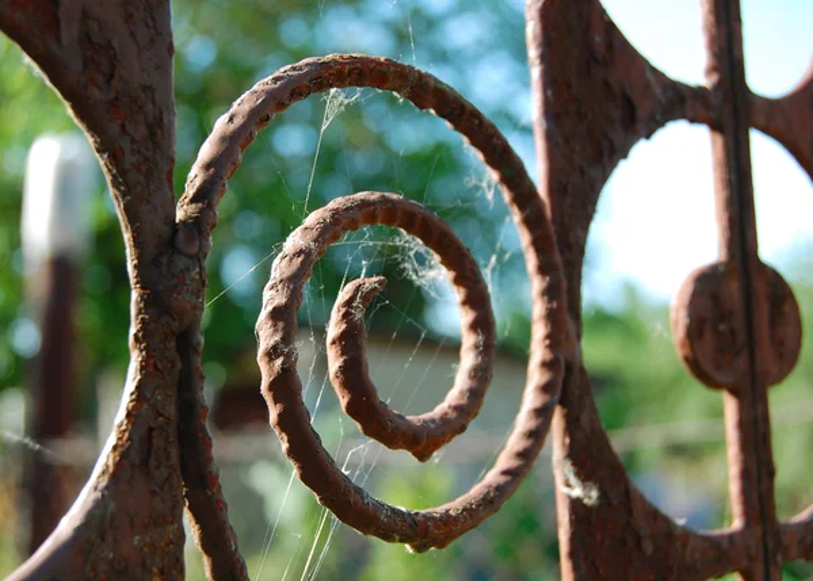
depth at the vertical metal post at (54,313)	8.5 feet
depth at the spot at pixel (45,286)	8.5 feet
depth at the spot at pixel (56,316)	8.5 feet
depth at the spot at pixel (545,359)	3.9 feet
